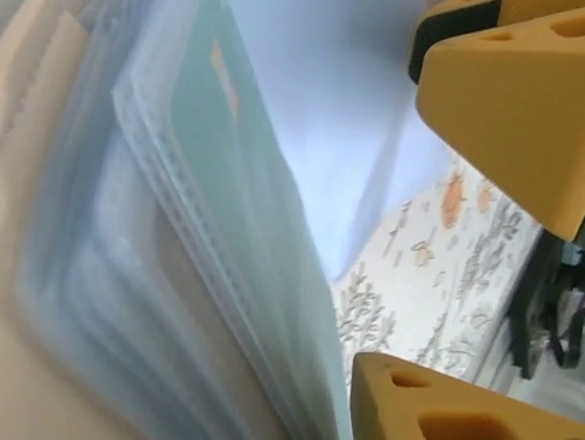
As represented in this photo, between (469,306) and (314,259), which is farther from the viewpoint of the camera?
(469,306)

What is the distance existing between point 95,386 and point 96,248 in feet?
0.057

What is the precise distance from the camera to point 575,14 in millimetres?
100

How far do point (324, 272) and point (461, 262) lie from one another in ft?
0.371

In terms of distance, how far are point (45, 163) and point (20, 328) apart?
0.022 metres

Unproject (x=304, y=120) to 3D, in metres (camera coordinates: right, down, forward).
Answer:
(0.003, -0.024, 0.132)

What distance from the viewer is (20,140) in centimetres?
7.3

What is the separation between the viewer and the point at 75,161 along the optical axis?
0.073 m

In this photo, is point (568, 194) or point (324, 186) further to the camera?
point (324, 186)

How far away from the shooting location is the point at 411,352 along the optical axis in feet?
0.717

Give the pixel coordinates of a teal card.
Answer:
(239,204)

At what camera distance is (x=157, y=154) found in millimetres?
75

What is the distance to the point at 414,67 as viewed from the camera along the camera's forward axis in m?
0.126

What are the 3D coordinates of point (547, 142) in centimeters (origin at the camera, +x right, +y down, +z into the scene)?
(4.4, -1.3, 9.6)

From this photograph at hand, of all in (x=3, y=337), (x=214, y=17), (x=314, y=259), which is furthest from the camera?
(x=314, y=259)

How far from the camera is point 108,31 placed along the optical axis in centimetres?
7.9

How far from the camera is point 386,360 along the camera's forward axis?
0.294ft
